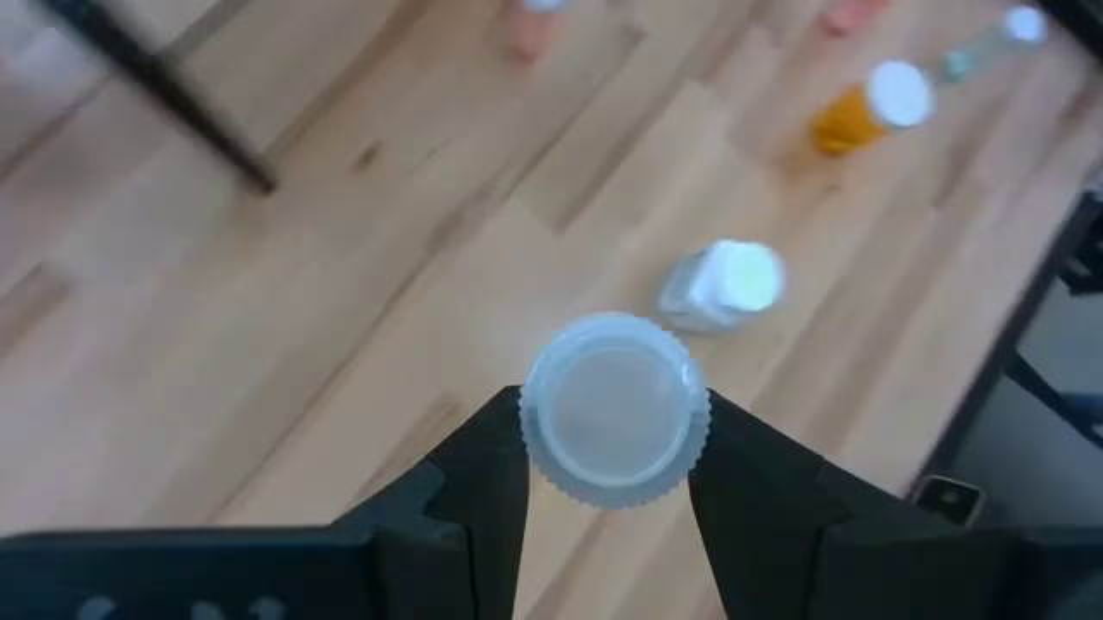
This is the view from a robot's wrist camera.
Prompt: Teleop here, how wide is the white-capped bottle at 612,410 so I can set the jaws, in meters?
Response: ~0.029 metres

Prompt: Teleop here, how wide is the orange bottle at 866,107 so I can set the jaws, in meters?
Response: ~0.040 metres

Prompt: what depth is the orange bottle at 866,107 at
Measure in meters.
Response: ~0.363 metres

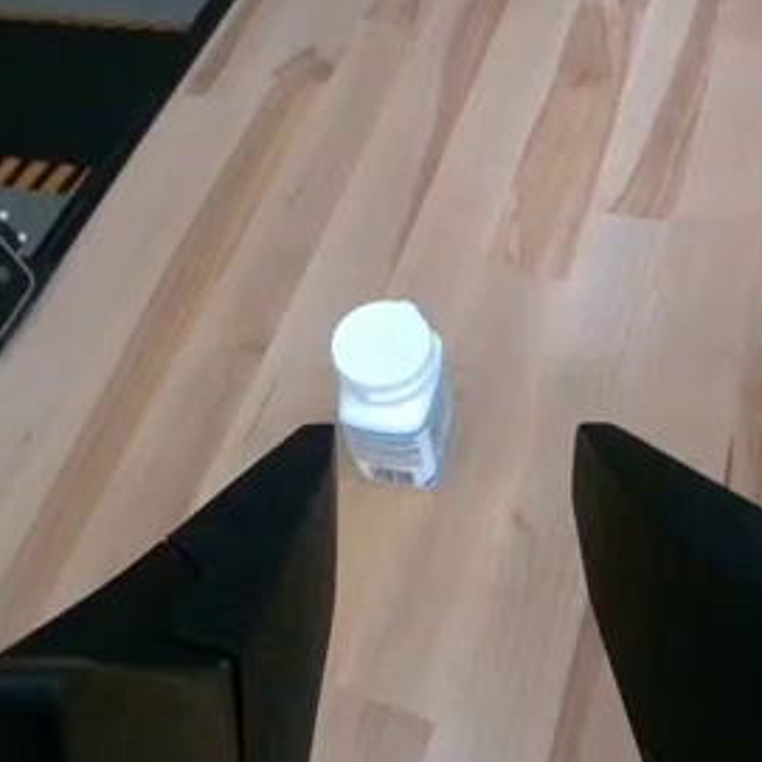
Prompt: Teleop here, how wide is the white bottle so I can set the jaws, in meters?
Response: ~0.042 metres

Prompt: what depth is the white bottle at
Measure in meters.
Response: ~0.347 metres

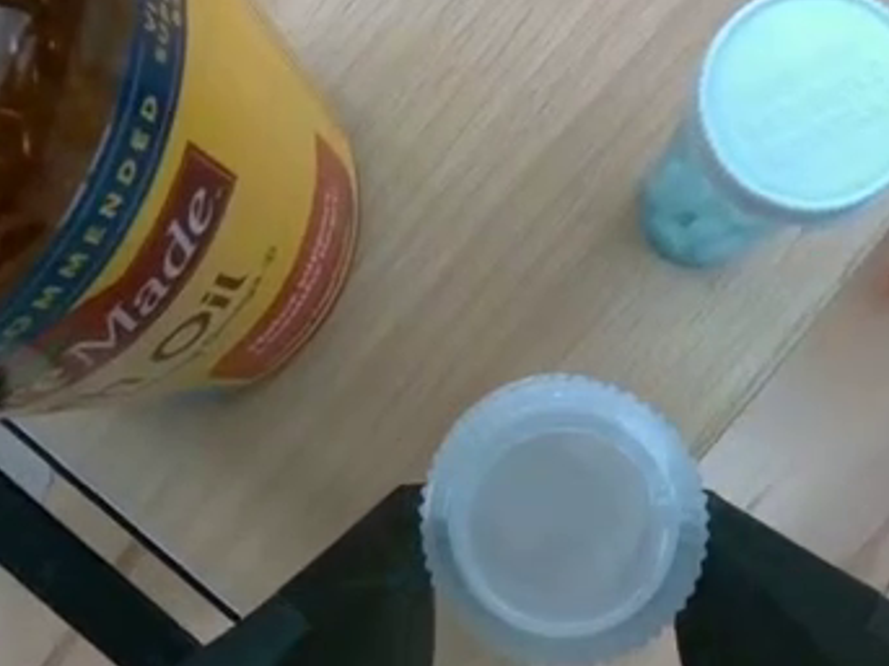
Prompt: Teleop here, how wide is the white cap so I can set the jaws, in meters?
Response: ~0.030 metres

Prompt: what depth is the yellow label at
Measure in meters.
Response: ~0.093 metres

